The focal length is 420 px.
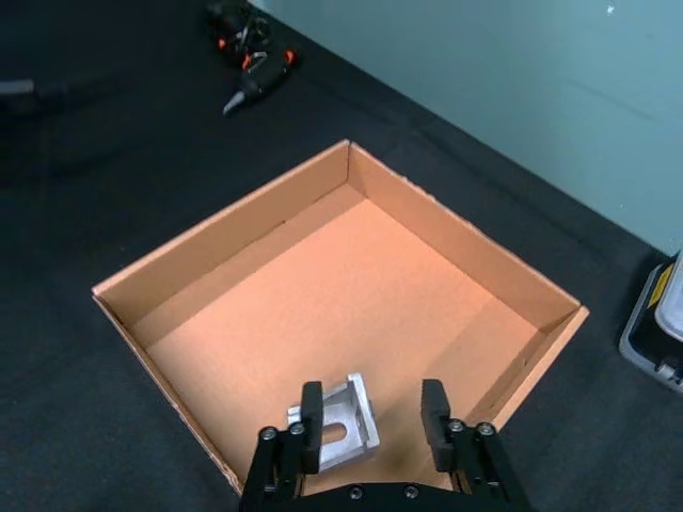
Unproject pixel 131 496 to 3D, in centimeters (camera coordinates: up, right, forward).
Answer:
(-12.0, -10.4, 20.8)

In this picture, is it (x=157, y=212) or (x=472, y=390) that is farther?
(x=157, y=212)

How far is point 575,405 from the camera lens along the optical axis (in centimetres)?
25.0

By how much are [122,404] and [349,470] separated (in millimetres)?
131

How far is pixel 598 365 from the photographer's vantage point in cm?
26.6

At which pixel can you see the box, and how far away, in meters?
[229,229], 0.279 meters

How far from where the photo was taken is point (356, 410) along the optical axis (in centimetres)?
22.4

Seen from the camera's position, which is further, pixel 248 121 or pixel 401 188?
pixel 248 121

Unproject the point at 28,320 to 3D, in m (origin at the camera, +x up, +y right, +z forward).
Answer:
(-0.040, -0.196, 0.261)

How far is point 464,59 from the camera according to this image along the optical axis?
0.66 meters

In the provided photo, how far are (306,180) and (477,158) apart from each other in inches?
6.47

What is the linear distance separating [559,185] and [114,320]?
64.9cm

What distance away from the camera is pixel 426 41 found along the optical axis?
2.277 feet

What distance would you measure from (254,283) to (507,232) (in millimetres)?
197

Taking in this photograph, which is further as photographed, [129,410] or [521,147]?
[521,147]

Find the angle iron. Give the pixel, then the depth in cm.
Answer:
[336, 425], 23.0 cm

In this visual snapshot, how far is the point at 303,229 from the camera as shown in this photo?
1.029 ft

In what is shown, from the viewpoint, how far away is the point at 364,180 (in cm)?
32.7

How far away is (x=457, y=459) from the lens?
0.13 meters
